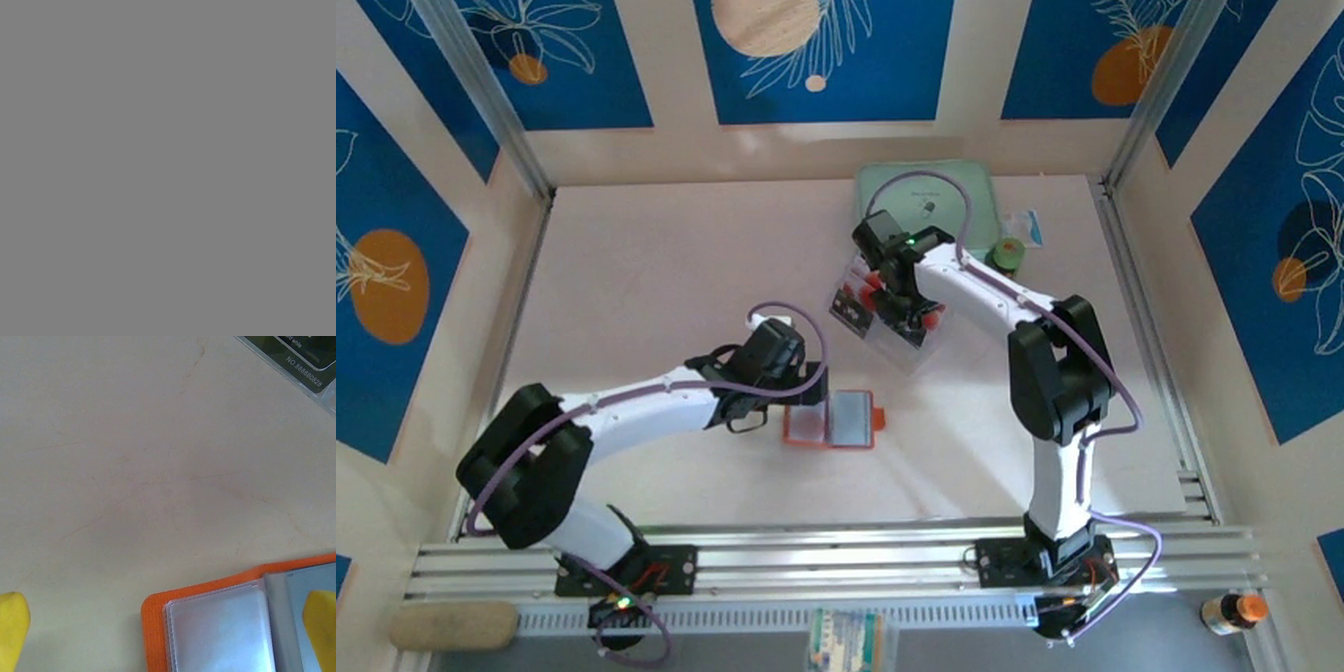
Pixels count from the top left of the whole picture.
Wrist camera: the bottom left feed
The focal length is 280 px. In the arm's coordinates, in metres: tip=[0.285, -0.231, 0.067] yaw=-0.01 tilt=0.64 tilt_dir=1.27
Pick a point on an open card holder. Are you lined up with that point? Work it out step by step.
Open card holder: pixel (216, 631)
Where the gripper would land if it went straight down: (144, 587)
Gap right in the image ≈ 0.036 m
Gap up in the image ≈ -0.023 m
Image right, in the arm's axes = (cos(yaw), sin(yaw)) = (cos(-0.01), sin(-0.01)) = (1.000, -0.010)
Image up, in the arm's axes = (-sin(yaw), cos(yaw)) = (0.010, 1.000)
Move = gap right · image right + gap up · image up = 0.036 · (1.000, -0.010) + (-0.023) · (0.010, 1.000) = (0.036, -0.023) m
Target = tip + move = (0.285, -0.231) + (0.036, -0.023) = (0.321, -0.254) m
Length of the move = √(0.036² + (-0.023)²) = 0.043 m
Lined up (within 0.02 m)? 0.043 ≥ 0.02, so no
